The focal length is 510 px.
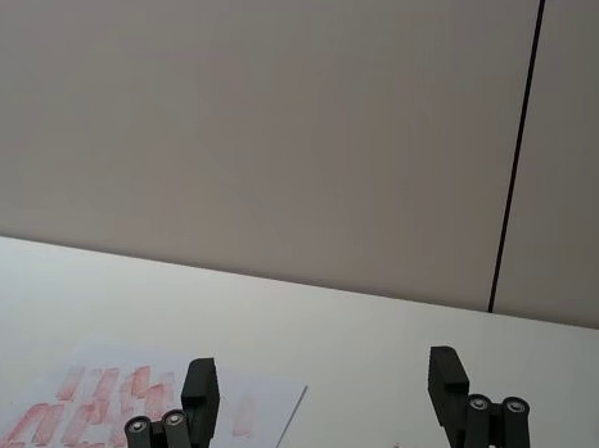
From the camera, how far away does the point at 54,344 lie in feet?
1.51

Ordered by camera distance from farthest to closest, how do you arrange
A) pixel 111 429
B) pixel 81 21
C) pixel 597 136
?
1. pixel 81 21
2. pixel 597 136
3. pixel 111 429

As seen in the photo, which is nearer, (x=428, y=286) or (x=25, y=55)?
(x=428, y=286)

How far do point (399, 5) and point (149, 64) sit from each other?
265 millimetres

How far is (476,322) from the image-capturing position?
0.48 m

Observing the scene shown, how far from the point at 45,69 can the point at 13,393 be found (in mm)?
364

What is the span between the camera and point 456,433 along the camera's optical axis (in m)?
0.14

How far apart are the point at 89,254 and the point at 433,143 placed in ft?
1.44

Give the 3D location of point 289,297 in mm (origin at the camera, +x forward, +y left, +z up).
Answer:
(539, 10, -78)

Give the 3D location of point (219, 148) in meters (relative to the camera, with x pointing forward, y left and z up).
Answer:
(0.549, 0.086, 0.081)

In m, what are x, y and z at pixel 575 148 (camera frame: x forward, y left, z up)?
(0.435, -0.240, 0.066)

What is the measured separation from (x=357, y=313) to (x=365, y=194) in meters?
0.12

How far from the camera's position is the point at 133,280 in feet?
1.88

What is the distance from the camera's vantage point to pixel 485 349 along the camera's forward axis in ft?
1.47

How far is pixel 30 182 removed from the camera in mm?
650

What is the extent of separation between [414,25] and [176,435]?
408mm

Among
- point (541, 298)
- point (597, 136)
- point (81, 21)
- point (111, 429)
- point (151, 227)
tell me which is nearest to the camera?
point (111, 429)

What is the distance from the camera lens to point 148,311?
0.51 meters

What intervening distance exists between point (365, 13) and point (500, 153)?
17.5 centimetres

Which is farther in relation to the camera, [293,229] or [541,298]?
[293,229]

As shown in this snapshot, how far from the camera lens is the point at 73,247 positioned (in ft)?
2.18

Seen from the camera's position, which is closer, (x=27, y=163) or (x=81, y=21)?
(x=81, y=21)

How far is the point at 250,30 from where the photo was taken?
49.3cm
